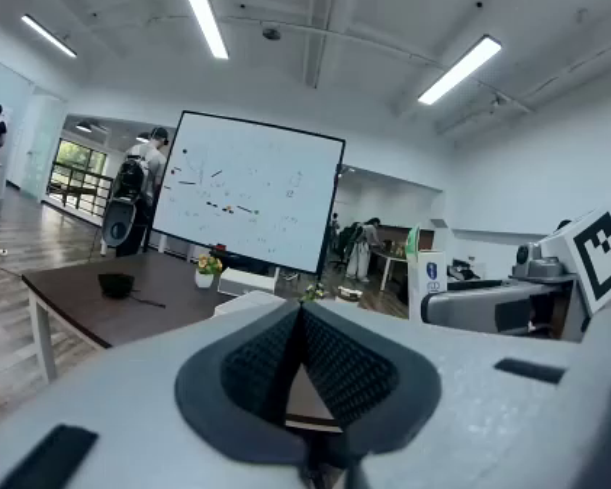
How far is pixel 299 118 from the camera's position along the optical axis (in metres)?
3.195

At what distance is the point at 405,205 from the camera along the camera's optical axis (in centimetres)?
421.1

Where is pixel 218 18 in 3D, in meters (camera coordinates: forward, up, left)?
(1.392, 2.281, 0.899)

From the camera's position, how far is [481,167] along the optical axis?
2.836 meters

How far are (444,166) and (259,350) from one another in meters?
4.558

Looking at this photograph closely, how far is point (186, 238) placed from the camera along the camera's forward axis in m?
1.345

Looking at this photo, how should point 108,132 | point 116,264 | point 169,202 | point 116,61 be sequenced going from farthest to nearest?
point 108,132 → point 116,61 → point 169,202 → point 116,264

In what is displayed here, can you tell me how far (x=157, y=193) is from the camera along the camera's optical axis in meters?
1.302

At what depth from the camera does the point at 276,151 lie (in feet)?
4.221

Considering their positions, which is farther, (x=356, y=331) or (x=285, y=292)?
(x=285, y=292)

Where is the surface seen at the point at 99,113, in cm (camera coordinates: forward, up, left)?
(277.3, 235.7, 411.7)

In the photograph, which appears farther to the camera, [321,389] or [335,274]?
[335,274]

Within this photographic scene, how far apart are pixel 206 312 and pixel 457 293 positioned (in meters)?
0.781

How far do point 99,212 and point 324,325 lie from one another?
5.494 meters

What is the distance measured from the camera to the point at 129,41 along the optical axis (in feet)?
7.207

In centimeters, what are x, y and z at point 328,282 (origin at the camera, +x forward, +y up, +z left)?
(408.7, -69.8, -42.5)

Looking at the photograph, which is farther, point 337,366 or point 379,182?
point 379,182

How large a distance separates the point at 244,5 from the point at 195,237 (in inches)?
116.63

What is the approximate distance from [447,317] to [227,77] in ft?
13.930

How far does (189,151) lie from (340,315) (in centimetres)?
156.1

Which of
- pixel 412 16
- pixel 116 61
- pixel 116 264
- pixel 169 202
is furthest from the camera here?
pixel 116 61

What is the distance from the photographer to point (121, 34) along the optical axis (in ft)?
6.489

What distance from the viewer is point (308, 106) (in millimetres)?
3171
